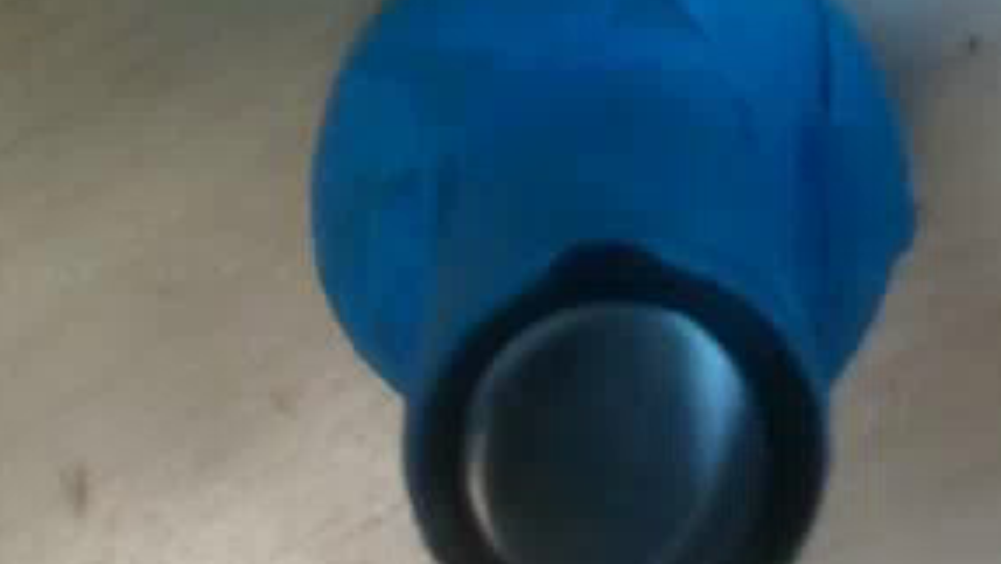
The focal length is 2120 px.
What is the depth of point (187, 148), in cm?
18.8
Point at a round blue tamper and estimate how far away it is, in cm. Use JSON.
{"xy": [617, 218], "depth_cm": 12.5}
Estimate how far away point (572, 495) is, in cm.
12.0
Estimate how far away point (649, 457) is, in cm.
11.9
